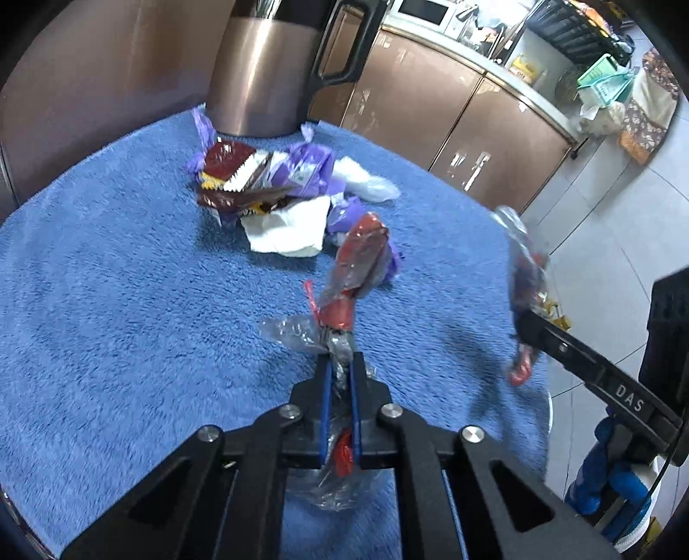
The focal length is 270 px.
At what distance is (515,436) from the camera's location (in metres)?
0.153

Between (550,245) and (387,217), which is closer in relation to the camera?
(387,217)

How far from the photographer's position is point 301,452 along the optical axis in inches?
2.59

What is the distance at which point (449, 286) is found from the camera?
227 mm

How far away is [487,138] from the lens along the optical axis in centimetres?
79.6

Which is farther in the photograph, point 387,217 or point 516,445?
point 387,217

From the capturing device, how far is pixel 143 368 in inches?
4.35

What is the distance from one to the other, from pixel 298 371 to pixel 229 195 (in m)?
0.121

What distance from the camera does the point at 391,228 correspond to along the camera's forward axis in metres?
0.250

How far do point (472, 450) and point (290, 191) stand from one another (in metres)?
0.197

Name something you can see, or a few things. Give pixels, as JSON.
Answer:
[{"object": "long red-and-clear plastic wrapper", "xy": [360, 263]}]

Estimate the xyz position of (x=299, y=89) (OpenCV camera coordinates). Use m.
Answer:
(-0.054, -0.258, 0.265)

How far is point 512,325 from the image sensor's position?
227 mm

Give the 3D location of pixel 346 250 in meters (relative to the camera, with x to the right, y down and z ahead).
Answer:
(0.002, -0.016, 0.109)

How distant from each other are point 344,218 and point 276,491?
176mm

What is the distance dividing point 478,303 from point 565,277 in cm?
79.4

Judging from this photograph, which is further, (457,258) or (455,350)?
(457,258)

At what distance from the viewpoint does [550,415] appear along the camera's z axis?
173 mm
